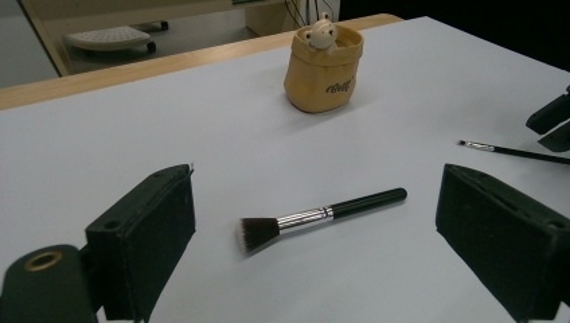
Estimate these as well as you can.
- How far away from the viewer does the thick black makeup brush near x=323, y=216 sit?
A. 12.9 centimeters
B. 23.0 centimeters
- B. 23.0 centimeters
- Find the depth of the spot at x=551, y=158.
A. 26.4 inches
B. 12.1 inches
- B. 12.1 inches
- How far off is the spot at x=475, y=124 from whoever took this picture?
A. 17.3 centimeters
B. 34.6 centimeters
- B. 34.6 centimeters
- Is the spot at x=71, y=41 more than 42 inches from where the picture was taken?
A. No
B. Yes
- B. Yes
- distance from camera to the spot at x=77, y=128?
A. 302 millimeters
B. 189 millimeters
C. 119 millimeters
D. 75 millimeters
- A. 302 millimeters
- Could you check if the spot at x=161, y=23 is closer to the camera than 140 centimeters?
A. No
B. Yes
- A. No
